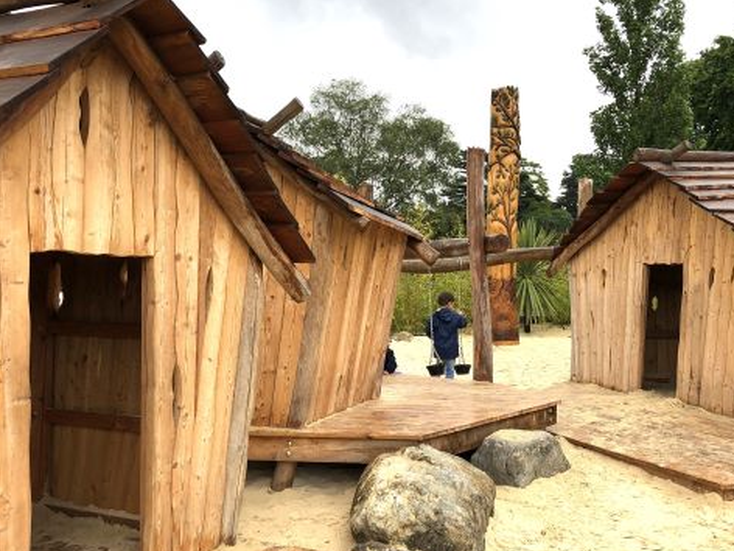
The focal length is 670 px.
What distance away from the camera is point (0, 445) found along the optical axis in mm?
2920

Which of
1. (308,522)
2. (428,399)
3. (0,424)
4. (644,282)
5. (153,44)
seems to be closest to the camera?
(0,424)

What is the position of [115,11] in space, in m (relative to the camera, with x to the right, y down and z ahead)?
(-1.12, -1.17, 3.02)

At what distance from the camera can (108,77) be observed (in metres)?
3.44

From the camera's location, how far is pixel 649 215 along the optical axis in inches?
361

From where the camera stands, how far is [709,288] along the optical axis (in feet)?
26.8

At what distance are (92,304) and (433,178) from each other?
33463 mm

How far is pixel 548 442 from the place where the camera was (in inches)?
247

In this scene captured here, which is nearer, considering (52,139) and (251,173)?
(52,139)

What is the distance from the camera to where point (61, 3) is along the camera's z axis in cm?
357

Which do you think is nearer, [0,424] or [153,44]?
[0,424]

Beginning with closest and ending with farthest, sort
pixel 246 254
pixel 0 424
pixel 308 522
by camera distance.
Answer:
pixel 0 424 < pixel 246 254 < pixel 308 522

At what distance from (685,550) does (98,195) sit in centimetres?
468

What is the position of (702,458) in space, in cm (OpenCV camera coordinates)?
(315, 172, 630)

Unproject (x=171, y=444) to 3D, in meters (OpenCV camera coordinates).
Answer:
(-1.14, 0.99, 3.86)

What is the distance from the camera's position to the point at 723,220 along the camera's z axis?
24.5 feet

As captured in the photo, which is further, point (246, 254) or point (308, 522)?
point (308, 522)

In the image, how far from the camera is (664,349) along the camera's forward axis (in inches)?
449

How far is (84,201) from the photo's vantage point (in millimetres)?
3296

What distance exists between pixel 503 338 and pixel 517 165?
4000 mm

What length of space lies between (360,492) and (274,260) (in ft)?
6.20

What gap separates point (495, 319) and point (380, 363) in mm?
8638

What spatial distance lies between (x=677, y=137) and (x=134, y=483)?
22532 millimetres
